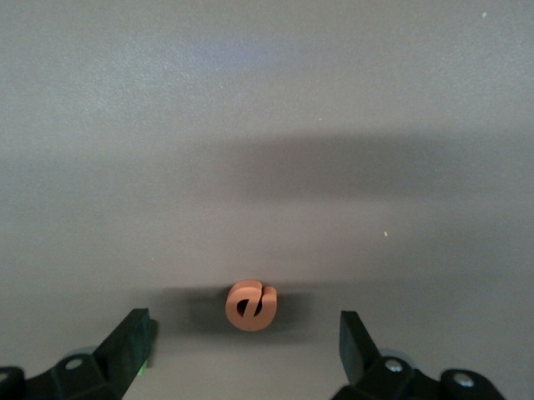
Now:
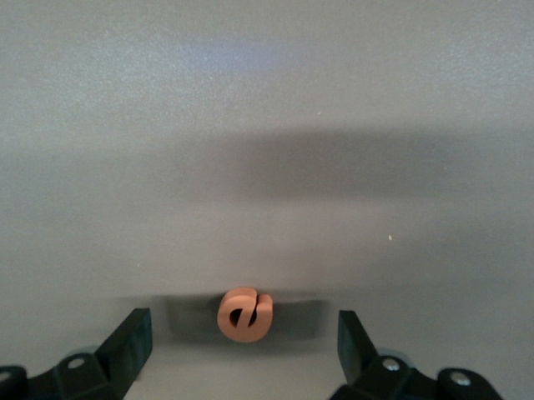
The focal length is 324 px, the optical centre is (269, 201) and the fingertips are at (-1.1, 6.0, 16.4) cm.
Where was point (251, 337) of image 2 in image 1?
[257, 325]
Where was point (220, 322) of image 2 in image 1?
[228, 312]
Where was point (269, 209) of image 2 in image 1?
[274, 207]
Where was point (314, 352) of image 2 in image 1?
[317, 340]
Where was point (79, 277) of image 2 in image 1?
[97, 270]
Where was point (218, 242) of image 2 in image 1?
[226, 237]
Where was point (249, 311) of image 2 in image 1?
[255, 301]
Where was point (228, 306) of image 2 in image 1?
[235, 297]
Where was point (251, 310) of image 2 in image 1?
[256, 301]
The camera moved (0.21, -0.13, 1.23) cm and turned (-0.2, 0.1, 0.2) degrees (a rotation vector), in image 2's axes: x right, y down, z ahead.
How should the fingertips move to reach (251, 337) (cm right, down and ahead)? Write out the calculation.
Match in image 1: (257, 325)
Lens distortion: small
Corrected for the turn = (257, 325) rotated by (0.2, -0.1, -0.2) degrees = (257, 324)
Shift in y = 324 − 337 = -13 px
Pixels from centre = 324 − 201 = 123 px
Depth = (focal length × move down − pixels from centre × move ahead) / shift = (324 × (-0.13) − 123 × 1.23) / (-13) = (-42.12 − 151.29) / (-13) = -193.41 / (-13) = 14.9 cm
Right of the camera = (x − centre x) × depth / focal length = (251 − 269) × 14.9 / 324 = -0.8 cm
Down from the camera = (y − centre y) × depth / focal length = (337 − 201) × 14.9 / 324 = 6.3 cm
Offset = (right, down, depth) − fingertips = (-0.8, 6.3, 14.9) − (-1.1, 6.0, 16.4) = (0.3, 0.3, -1.5) cm
Between the fingers? yes
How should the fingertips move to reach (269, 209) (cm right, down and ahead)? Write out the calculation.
Match in image 1: (274, 207)
Lens distortion: small
Corrected for the turn = (274, 207) rotated by (0.2, -0.1, -0.2) degrees = (273, 206)
Shift in x = 273 − 269 = 4 px, too small to triangulate
Depth by eye ≈ 14.6 cm
Right of the camera = (x − centre x) × depth / focal length = (269 − 269) × 14.6 / 324 = 0.0 cm
Down from the camera = (y − centre y) × depth / focal length = (209 − 201) × 14.6 / 324 = 0.4 cm
Offset = (right, down, depth) − fingertips = (0.0, 0.4, 14.6) − (-1.1, 6.0, 16.4) = (1.1, -5.6, -1.8) cm
Between the fingers? no
